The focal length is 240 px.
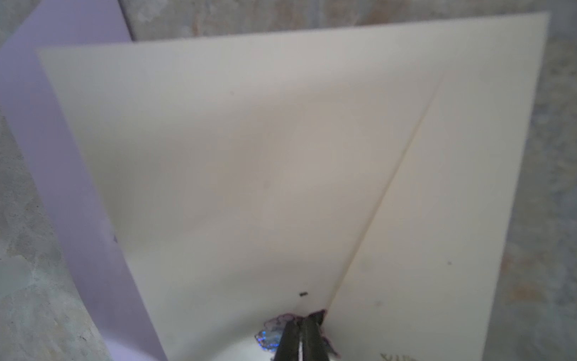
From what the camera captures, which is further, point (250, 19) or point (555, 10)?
point (250, 19)

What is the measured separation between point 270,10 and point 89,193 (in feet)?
0.44

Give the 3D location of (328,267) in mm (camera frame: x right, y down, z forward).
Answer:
(15, 30, 86)

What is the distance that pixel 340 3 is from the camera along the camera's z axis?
2.80 inches

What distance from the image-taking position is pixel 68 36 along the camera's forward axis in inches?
4.86

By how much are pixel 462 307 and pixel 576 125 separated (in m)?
0.05

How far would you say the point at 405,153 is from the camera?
0.07m

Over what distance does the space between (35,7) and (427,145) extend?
0.19m

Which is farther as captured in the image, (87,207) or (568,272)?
(87,207)

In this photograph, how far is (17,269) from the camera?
8.55 inches

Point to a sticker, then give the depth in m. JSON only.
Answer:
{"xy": [272, 333], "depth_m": 0.104}

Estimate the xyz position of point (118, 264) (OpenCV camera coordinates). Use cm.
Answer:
(-10.0, 4.7, 14.1)

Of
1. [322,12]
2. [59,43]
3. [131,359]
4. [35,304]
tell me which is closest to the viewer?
[322,12]

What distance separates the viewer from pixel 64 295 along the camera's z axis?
0.614 ft

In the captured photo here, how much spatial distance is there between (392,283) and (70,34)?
0.17 meters

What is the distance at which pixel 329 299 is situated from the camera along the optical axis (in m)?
0.09

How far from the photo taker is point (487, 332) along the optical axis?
0.07m

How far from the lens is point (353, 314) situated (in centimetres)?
8.5
